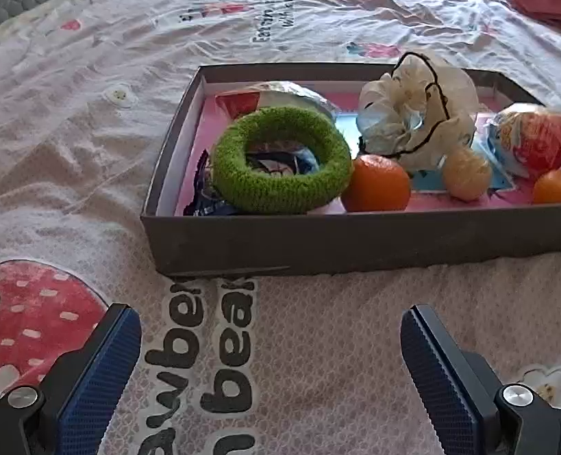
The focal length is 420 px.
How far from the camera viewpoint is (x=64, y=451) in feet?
0.209

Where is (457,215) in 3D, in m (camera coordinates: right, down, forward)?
(0.087, -0.005, 0.196)

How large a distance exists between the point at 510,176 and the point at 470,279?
0.115 m

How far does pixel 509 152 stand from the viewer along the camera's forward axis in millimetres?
261

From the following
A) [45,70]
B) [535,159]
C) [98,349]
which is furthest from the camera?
[45,70]

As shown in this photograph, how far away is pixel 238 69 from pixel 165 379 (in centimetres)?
29.4

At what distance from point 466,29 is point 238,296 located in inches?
24.53

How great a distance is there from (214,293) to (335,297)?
58 millimetres

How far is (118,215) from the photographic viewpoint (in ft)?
0.805

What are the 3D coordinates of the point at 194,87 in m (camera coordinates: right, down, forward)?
(-0.072, -0.116, 0.336)

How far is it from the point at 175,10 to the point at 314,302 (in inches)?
22.74

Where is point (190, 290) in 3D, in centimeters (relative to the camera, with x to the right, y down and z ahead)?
(-4.4, 3.1, 20.2)

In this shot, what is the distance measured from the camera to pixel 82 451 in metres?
0.072

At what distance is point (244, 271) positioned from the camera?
0.693 feet

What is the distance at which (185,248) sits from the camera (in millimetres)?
201

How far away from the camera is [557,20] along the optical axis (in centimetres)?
75.2

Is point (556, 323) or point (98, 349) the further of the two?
point (556, 323)

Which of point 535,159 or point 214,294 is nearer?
point 214,294

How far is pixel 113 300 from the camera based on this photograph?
0.186 m

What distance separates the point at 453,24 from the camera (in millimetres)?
617

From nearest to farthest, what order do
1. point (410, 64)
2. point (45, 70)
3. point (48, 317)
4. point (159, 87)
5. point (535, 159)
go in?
point (48, 317)
point (535, 159)
point (410, 64)
point (159, 87)
point (45, 70)

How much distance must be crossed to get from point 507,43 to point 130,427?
0.700m

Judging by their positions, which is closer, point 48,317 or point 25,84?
point 48,317
